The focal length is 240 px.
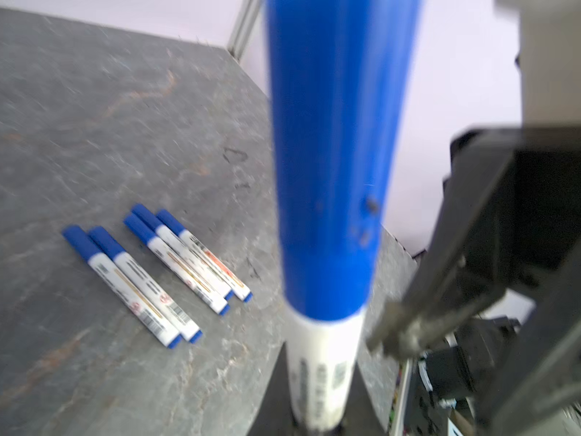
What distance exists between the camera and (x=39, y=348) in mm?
196

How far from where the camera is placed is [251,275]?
31.8 cm

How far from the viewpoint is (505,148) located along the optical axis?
3.38 inches

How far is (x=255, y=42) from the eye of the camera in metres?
0.662

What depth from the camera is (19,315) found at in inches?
7.88

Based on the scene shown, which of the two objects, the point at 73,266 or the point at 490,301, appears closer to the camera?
the point at 490,301

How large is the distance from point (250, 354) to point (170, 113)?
349 mm

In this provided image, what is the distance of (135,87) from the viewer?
392mm

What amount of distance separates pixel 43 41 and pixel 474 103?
0.702 meters

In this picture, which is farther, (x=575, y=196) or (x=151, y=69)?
(x=151, y=69)

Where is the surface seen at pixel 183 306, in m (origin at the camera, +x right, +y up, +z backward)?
(-0.107, -0.083, -0.259)

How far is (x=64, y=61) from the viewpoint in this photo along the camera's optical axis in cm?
34.9

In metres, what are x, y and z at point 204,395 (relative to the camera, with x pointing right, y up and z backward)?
(-0.075, -0.148, -0.228)

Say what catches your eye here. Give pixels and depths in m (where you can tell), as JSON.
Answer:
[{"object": "blue cap", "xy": [330, 151]}, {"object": "table", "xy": [69, 113], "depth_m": 0.312}]

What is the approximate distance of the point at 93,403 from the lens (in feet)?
0.634

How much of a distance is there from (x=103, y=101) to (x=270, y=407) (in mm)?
418

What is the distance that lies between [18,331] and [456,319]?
11.14 inches

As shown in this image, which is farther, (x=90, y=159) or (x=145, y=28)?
(x=145, y=28)
